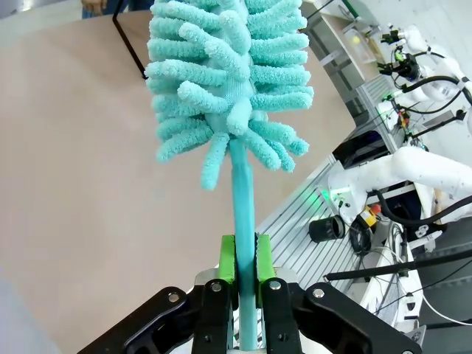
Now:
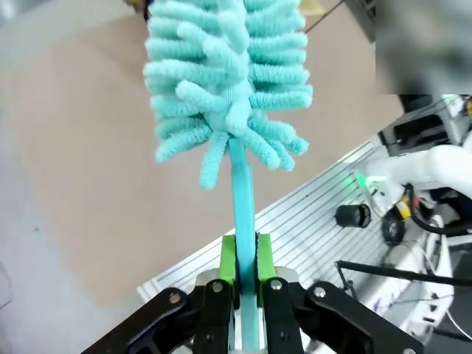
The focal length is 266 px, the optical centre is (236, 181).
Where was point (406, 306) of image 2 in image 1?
[391, 307]
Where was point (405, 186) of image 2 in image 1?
[370, 193]
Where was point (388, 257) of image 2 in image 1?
[362, 266]
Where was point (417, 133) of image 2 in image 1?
[352, 152]
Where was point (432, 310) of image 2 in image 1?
[411, 308]
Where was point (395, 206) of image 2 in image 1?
[359, 216]
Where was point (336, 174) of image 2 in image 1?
[302, 192]
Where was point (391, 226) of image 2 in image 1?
[358, 236]
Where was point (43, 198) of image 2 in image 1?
out of view
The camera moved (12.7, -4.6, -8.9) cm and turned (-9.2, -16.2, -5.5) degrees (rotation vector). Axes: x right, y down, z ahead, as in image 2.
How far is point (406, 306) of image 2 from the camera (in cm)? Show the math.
In image 1: (391, 307)
Lens distortion: too large to triangulate
Depth by eye ≈ 83.2 cm
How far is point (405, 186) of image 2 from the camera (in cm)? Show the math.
In image 1: (370, 193)
Lens distortion: too large to triangulate
Depth by eye ≈ 83.2 cm
